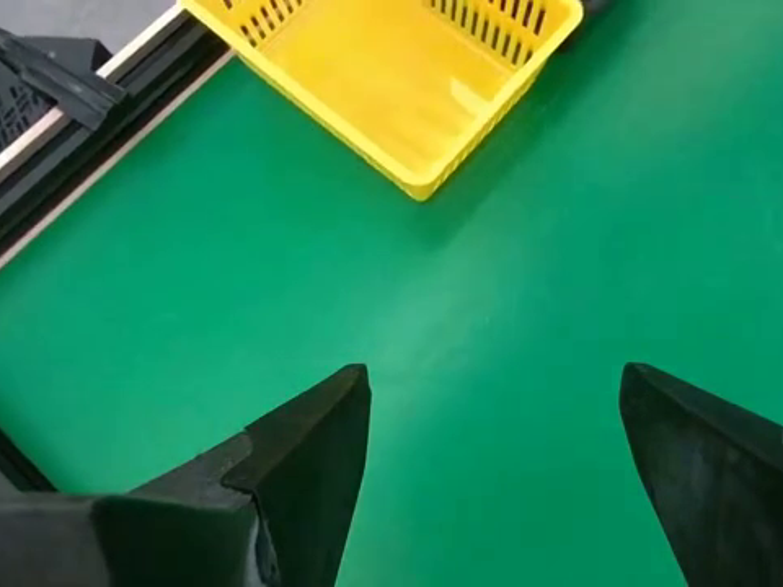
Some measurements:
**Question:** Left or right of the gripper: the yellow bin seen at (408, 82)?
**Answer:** My answer: left.

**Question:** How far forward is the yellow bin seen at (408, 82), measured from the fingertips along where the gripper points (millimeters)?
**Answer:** 193 millimeters in the pointing direction.

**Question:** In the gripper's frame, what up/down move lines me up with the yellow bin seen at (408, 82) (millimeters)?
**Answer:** Go 67 millimeters up.

